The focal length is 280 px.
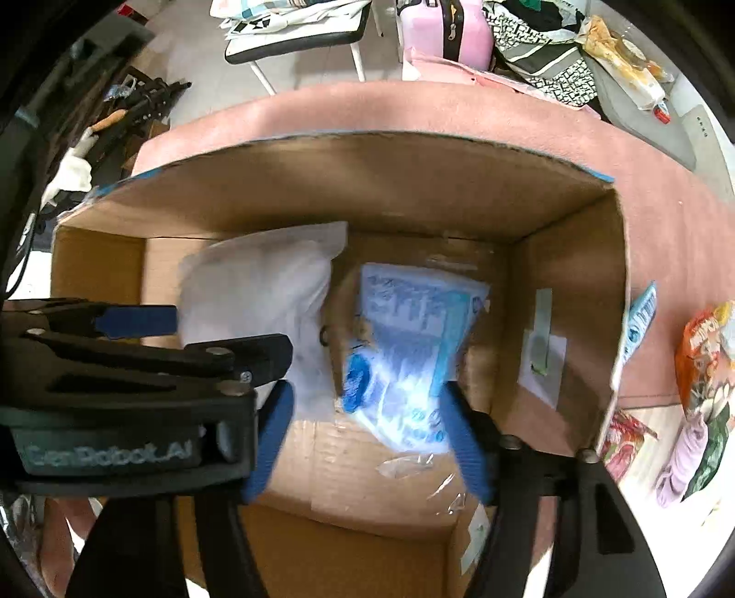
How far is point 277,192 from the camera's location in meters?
0.11

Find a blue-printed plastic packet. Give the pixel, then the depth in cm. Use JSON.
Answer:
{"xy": [414, 349], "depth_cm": 12.6}

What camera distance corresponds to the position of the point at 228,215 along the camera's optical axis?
0.14 metres

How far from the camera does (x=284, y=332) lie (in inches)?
5.27

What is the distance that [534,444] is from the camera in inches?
3.81

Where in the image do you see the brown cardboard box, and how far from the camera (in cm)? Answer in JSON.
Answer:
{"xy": [569, 257], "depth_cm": 8.6}

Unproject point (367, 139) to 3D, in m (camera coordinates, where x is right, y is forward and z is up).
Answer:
(0.001, 0.069, 0.048)

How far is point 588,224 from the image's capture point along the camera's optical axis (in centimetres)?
7.2

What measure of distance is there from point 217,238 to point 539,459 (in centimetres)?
22.8

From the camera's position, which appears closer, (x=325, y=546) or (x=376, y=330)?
(x=376, y=330)

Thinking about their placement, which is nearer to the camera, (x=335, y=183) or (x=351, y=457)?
(x=335, y=183)

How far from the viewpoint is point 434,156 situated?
0.235 feet

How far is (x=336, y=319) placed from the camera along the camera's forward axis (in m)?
0.17

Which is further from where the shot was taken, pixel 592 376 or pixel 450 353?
pixel 450 353

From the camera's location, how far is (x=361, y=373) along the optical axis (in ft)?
0.51

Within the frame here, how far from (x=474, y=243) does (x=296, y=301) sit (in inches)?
4.23

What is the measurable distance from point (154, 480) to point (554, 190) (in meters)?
0.14

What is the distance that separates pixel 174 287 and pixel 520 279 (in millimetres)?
255

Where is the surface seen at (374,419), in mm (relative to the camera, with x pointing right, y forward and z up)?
(6, 144, -57)
